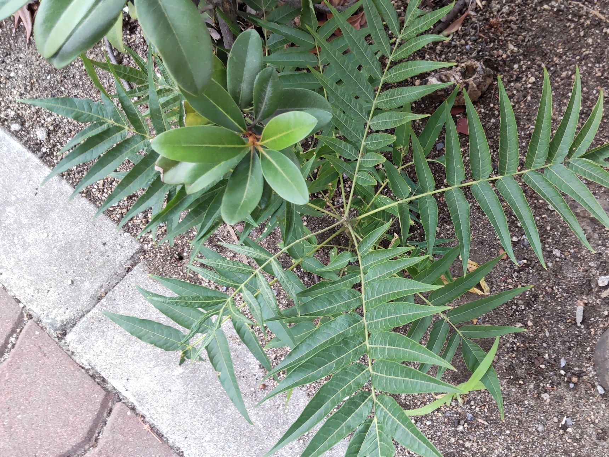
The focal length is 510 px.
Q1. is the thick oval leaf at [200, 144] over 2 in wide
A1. nope

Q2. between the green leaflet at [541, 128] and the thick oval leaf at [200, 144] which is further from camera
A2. green leaflet

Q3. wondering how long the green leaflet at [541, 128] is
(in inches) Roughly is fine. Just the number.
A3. 4

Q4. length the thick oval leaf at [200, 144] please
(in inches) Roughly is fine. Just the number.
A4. 3

